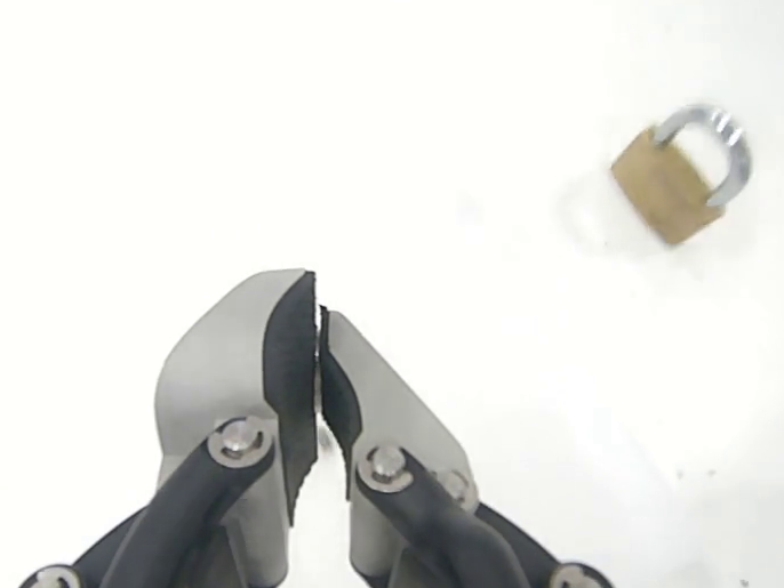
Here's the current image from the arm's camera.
Operator: 2.1 inches of clearance, enough for the brass padlock?
Robot: Yep.
